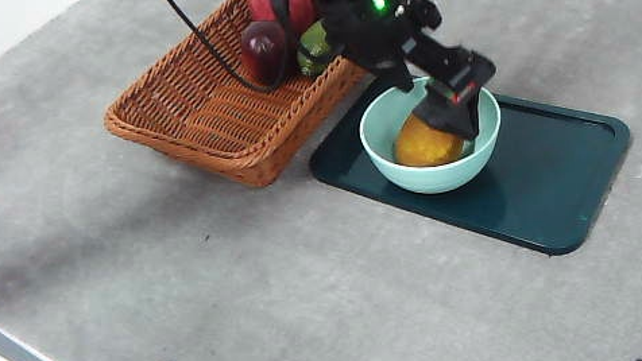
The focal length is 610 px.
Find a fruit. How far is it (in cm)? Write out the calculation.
Location: (417, 146)
Endpoints: (418, 166), (437, 129)
Span in the image = √((437 − 418)² + (166 − 129)²) = 42 px
True span ≈ 3.5 cm
Distance from the camera = focal length × true span / span in the image = 610 × 3.5 / 42 = 50.8 cm
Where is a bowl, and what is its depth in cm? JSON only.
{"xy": [386, 129], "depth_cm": 54.3}
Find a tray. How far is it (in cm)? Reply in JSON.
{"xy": [555, 185], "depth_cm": 52.4}
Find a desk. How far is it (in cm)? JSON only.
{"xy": [364, 306], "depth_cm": 48.0}
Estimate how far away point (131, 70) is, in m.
0.74
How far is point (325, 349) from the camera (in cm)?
46.0
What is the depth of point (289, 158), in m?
0.59
